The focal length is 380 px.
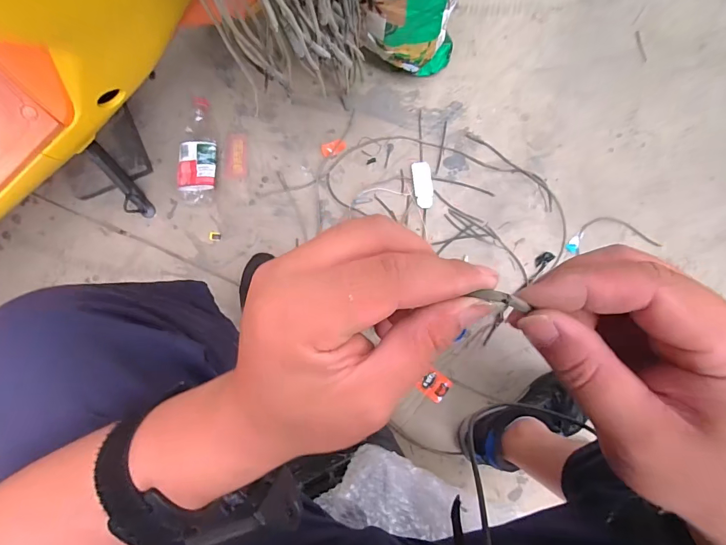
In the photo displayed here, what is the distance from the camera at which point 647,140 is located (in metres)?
0.77

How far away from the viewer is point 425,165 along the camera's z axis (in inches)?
30.36

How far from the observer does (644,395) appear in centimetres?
13.9

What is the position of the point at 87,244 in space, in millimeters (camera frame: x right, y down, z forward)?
(-560, -58, 778)

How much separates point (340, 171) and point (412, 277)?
68.0 centimetres

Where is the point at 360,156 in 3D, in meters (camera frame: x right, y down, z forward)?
(-0.005, -0.235, 0.778)

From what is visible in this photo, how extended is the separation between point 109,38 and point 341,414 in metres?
0.58

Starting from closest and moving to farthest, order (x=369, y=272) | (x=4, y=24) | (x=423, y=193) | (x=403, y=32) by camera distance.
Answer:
(x=369, y=272) → (x=4, y=24) → (x=403, y=32) → (x=423, y=193)

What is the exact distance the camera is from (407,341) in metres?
0.14

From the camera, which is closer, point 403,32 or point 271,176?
point 403,32

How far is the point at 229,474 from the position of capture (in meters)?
0.17

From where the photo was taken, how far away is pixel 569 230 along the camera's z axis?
0.77m

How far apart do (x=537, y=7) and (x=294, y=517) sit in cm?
99.1

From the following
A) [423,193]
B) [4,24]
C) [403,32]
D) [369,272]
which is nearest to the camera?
[369,272]

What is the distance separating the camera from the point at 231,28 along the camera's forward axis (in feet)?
1.26

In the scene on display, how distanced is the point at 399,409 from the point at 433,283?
66.6cm

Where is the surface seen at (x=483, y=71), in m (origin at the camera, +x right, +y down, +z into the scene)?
(0.249, -0.415, 0.788)

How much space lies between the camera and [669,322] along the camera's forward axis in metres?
0.13

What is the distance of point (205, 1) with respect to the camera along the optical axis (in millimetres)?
365

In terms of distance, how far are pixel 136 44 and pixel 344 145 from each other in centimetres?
37.5

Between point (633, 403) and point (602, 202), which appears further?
point (602, 202)

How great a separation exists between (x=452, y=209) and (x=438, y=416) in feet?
1.34

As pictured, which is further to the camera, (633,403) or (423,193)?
(423,193)
